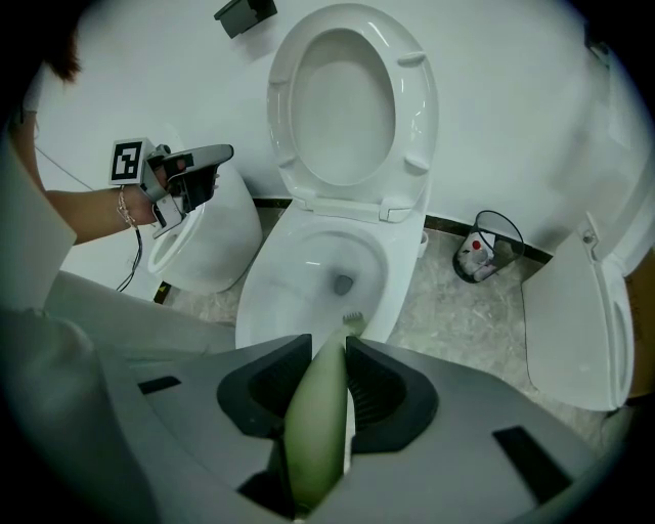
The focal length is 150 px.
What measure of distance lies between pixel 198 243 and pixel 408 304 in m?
0.930

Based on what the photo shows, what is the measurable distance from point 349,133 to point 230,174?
0.600 meters

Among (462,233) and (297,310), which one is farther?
(462,233)

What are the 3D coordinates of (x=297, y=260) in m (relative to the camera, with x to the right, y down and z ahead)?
(-0.090, -0.001, 0.434)

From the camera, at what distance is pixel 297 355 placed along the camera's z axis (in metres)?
0.089

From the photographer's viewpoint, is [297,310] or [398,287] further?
[297,310]

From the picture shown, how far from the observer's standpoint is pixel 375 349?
81mm

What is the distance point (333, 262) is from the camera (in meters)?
0.531

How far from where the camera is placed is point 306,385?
0.082 meters

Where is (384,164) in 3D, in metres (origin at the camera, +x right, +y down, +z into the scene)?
(0.103, -0.180, 0.253)

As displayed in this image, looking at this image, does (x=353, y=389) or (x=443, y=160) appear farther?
(x=443, y=160)

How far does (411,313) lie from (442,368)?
63.4 cm

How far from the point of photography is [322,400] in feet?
0.226

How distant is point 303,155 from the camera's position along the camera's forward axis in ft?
1.009

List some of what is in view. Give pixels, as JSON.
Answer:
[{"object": "little wire bin", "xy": [489, 246]}, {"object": "plain white wall", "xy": [531, 123]}]

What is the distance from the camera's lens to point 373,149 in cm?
28.0

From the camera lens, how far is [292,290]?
1.407 feet

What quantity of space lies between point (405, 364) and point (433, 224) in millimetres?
875
